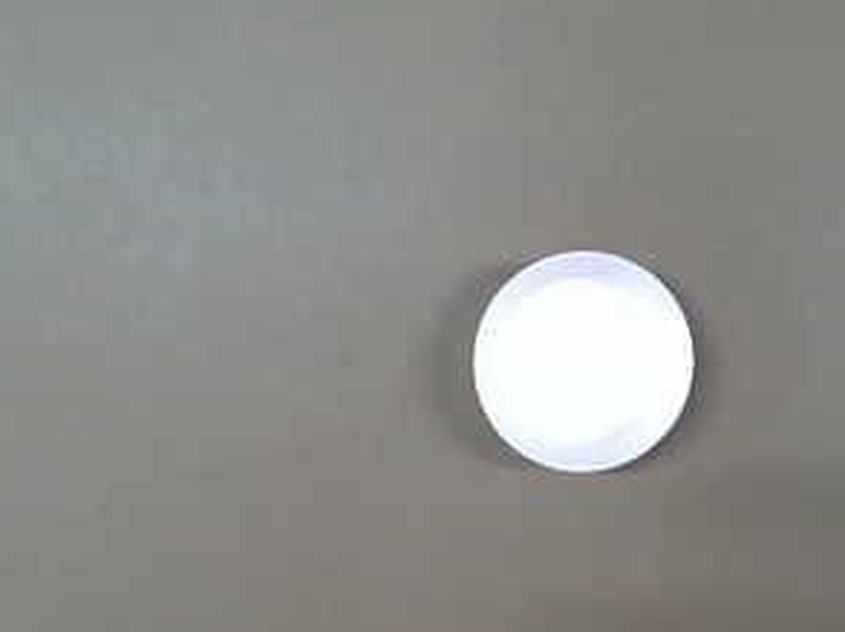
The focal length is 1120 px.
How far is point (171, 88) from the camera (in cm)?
64.0
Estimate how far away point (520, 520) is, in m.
0.670
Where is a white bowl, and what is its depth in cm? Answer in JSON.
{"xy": [581, 341], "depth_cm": 65.1}
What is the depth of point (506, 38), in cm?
63.2
